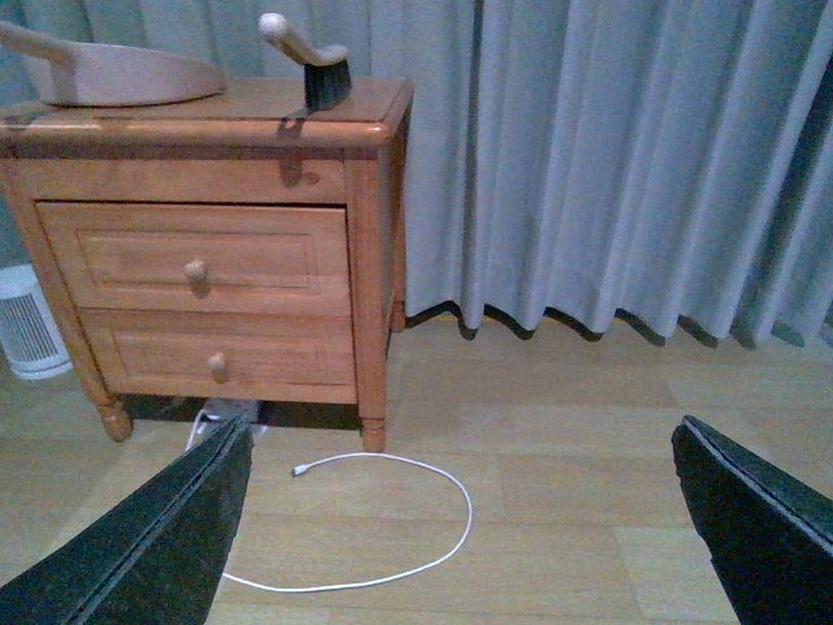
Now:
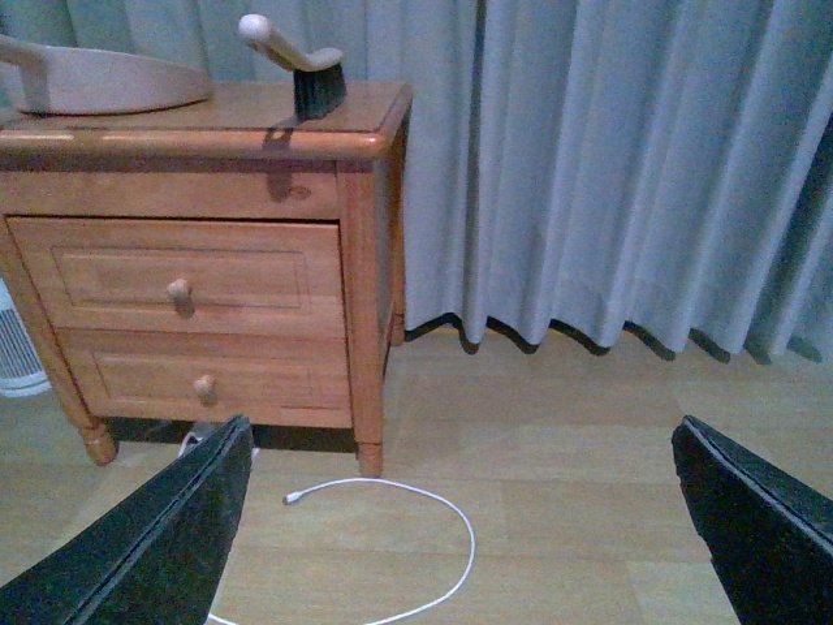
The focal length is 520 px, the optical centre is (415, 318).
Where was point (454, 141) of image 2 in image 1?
[454, 141]
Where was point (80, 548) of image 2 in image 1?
on the gripper
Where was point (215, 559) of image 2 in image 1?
on the gripper
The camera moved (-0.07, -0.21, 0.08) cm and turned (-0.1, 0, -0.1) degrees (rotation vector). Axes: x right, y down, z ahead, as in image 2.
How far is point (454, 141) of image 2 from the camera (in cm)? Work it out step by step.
Match in image 1: (454, 141)
Lens distortion: small
Corrected for the turn = (454, 141) rotated by (0.1, 0, 0.1) degrees = (454, 140)
Parallax in y = 140 − 141 = -1 px, too small to triangulate
Estimated depth ≈ 90.5 cm
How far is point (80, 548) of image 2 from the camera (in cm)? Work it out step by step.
Match in image 1: it moves with the camera, so can't triangulate
Estimated depth ≈ 6.7 cm
